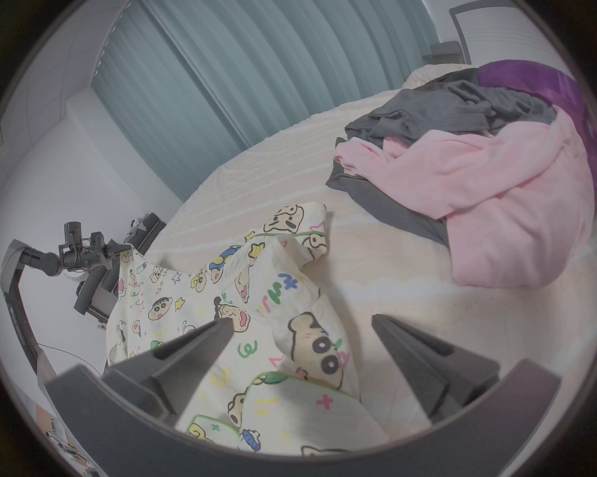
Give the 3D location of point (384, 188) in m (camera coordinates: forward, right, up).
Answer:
(0.132, 0.079, 0.046)

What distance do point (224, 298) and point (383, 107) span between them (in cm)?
33.4

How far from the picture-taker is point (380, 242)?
13.1cm

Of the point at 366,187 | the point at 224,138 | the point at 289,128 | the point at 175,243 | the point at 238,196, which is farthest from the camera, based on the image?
the point at 224,138

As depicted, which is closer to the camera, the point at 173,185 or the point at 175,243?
the point at 175,243

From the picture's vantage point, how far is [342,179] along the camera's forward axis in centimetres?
19.6

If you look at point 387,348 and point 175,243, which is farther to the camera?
point 175,243

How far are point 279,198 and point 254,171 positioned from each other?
0.281m

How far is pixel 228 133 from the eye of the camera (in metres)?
1.225

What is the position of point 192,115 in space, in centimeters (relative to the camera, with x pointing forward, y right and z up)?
(109.5, -98.3, 114.7)

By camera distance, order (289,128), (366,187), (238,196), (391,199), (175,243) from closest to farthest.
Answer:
(391,199)
(366,187)
(238,196)
(175,243)
(289,128)

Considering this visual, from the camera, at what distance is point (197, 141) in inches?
51.38

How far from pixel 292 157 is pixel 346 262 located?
0.357m

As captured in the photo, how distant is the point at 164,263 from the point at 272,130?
1.257 m

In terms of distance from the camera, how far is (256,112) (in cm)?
107.2

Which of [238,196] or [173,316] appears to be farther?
[238,196]

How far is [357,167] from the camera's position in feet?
0.545

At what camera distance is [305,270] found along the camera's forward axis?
0.151 meters

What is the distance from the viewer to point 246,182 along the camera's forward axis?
45.5 cm

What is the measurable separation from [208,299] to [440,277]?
239mm

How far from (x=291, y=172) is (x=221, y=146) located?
145.4 centimetres

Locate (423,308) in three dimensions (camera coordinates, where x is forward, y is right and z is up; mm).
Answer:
(83, 83, -46)

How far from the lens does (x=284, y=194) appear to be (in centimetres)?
27.4
